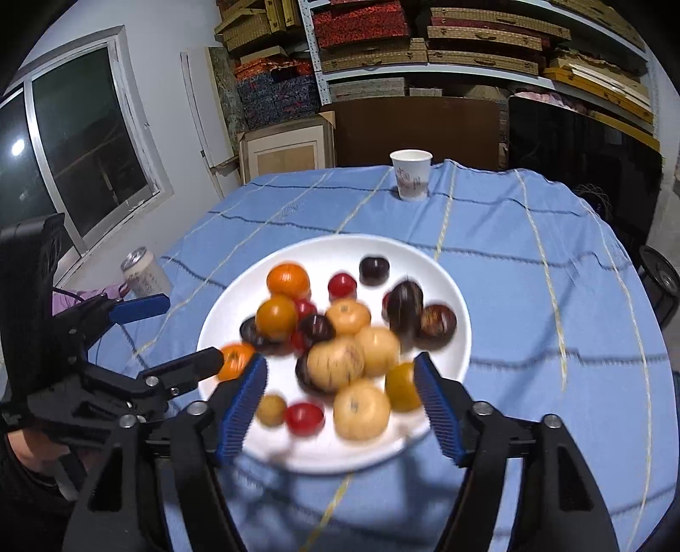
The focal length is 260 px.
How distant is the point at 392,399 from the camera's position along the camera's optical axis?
172mm

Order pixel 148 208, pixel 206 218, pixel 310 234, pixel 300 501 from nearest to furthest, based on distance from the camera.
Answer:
pixel 300 501 → pixel 310 234 → pixel 206 218 → pixel 148 208

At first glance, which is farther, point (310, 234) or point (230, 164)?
point (230, 164)

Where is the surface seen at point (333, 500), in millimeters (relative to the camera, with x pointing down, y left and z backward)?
(155, 6, -147)

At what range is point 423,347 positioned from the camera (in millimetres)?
215

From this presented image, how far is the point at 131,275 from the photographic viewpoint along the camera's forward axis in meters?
0.295

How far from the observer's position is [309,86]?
1.135 meters

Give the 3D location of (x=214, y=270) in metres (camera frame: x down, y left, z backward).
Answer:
(-0.031, 0.205, -0.387)

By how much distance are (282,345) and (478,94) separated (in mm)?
1367

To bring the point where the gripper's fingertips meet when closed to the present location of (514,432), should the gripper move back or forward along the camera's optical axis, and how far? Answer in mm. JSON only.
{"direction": "back", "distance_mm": 66}

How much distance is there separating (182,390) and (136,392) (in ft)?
0.091

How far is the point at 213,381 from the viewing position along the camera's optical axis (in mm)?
207

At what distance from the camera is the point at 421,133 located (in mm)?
1046

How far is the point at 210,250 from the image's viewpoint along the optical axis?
432mm

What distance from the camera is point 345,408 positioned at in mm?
167

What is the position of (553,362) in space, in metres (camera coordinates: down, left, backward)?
(0.065, -0.189, -0.170)

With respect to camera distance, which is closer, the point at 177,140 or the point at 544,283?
the point at 544,283

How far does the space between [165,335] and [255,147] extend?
1.423 meters

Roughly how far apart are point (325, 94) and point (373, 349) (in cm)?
142.5

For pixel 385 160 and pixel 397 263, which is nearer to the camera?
pixel 397 263

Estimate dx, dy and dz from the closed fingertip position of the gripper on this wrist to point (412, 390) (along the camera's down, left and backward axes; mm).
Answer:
(34, -48, -38)

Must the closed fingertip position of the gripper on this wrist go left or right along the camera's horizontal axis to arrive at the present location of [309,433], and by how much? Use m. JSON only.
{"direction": "left", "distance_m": 0.025}

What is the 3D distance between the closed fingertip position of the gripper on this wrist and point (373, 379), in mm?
93

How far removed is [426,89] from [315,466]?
55.39 inches

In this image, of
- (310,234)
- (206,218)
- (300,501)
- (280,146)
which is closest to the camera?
(300,501)

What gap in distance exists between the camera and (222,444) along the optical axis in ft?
0.202

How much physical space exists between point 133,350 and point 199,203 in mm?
1317
